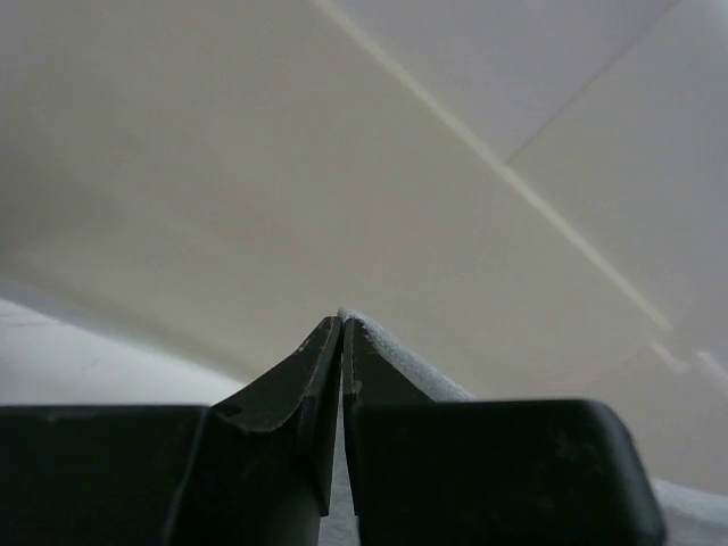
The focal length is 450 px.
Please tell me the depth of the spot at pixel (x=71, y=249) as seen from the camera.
Maybe 58.7 centimeters.
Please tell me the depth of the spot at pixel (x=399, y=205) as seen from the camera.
Maybe 61.8 centimeters.
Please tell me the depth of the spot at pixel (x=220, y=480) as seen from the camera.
Maybe 3.9 centimeters.
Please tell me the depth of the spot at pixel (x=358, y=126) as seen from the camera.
Maybe 54.9 centimeters.
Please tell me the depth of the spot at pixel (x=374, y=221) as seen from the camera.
Maybe 62.5 centimeters.
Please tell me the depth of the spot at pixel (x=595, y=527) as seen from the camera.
Maybe 2.8 centimeters.
